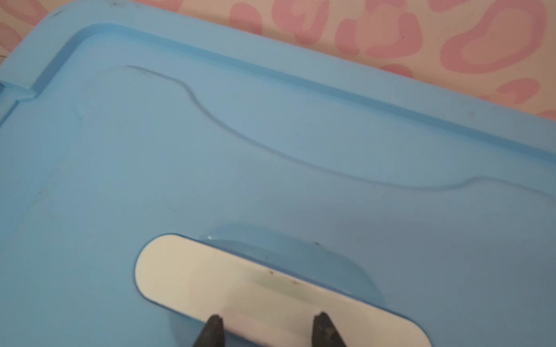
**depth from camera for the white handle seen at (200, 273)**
It's 100 mm away.

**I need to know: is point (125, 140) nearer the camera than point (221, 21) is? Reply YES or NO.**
YES

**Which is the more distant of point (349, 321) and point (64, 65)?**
That would be point (64, 65).

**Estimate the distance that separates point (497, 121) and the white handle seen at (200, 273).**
It comes to 153 mm.

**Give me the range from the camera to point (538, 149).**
Its depth is about 132 mm.

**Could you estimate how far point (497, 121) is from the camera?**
136 mm from the camera.

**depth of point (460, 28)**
Roughly 237 mm from the viewpoint.

